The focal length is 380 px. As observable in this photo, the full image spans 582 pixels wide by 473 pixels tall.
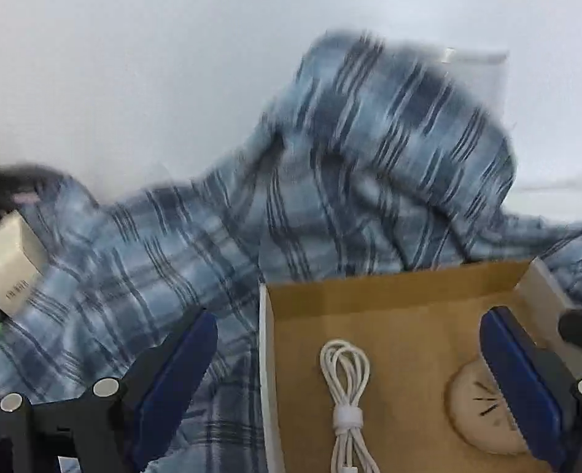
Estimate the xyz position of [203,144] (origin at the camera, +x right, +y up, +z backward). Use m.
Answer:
(-0.099, 0.100, -0.401)

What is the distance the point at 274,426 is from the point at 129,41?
1.181 feet

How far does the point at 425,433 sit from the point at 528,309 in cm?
15.9

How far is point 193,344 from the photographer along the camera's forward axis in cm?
10.0

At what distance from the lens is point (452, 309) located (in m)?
0.302

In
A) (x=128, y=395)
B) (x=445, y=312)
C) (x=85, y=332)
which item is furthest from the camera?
(x=445, y=312)

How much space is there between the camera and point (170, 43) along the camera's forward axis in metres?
0.327

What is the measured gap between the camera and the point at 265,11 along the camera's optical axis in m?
0.315

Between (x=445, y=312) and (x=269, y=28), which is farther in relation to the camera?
(x=269, y=28)

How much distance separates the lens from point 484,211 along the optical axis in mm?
285

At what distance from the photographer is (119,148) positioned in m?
0.394

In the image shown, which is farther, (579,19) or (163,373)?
(579,19)

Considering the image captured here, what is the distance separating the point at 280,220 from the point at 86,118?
274 millimetres

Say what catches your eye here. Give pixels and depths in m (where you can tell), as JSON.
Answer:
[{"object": "round beige vented disc", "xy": [485, 413], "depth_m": 0.211}, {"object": "white container", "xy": [479, 62], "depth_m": 0.229}, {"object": "coiled white cable", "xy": [350, 419]}, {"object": "open cardboard box", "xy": [387, 290], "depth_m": 0.294}]

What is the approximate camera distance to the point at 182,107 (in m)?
0.372

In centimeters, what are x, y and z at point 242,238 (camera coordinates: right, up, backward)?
(-3.9, -0.1, -30.3)

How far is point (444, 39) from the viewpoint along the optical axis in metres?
0.335
